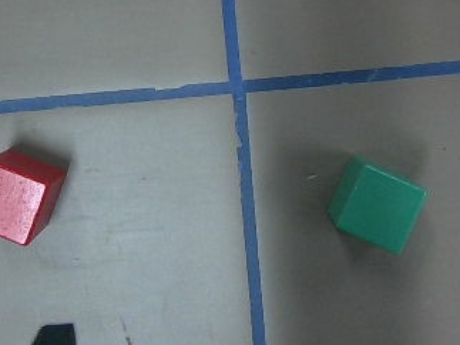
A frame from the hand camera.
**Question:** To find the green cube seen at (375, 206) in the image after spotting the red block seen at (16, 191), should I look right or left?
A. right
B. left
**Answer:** A

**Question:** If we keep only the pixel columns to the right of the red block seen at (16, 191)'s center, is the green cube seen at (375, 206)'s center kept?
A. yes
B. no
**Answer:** A

